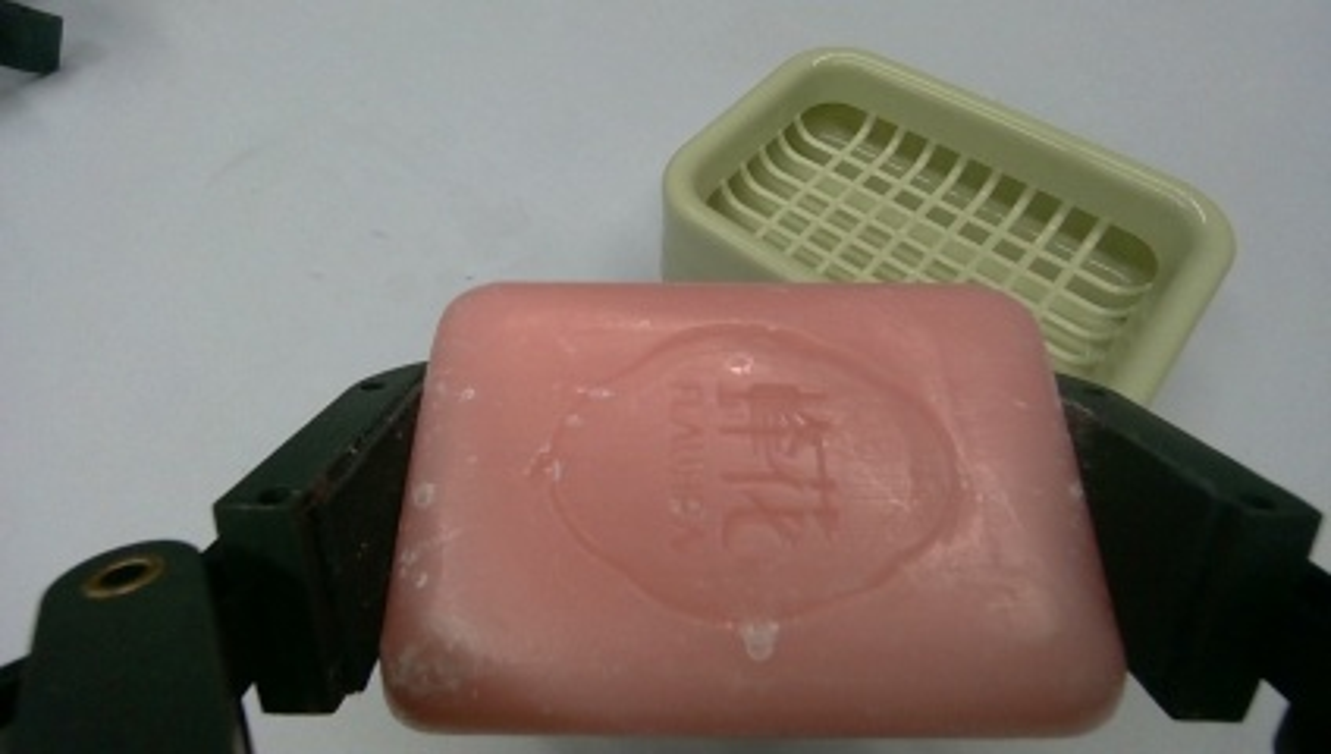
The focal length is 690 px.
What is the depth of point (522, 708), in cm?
6.3
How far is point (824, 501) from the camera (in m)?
0.070
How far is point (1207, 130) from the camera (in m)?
0.218
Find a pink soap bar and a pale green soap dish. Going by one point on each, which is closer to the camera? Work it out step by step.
Pink soap bar: pixel (745, 538), depth: about 6.8 cm
Pale green soap dish: pixel (867, 177), depth: about 19.2 cm
Compare the depths: 6.8 < 19.2
Closer to the camera: pink soap bar
